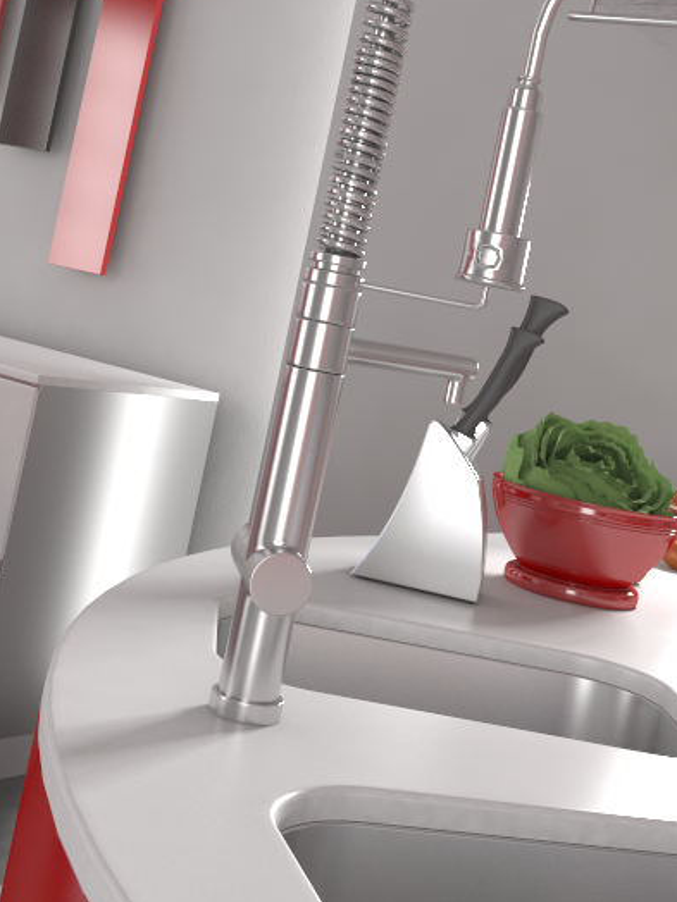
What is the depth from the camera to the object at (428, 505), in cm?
163.7
